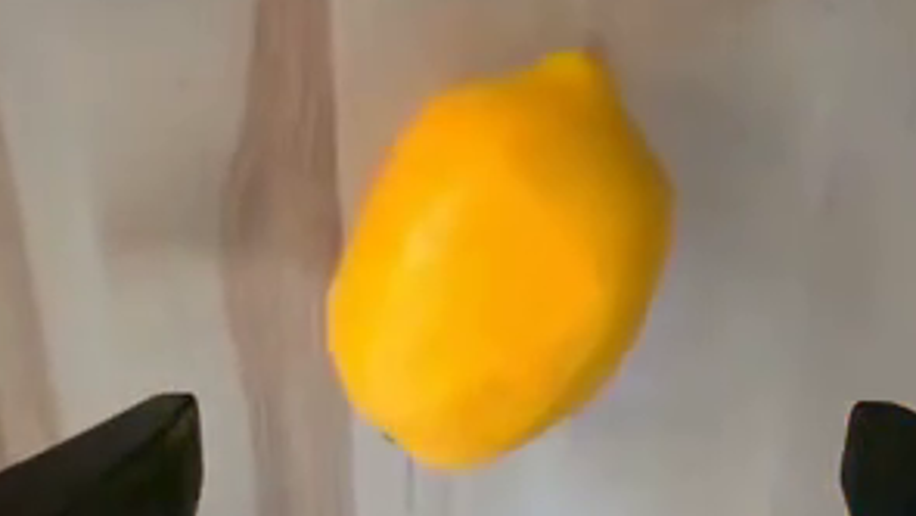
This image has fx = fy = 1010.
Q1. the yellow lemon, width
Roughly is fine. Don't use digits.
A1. Fifty-seven millimetres

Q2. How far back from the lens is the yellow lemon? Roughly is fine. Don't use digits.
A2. One hundred forty-four millimetres

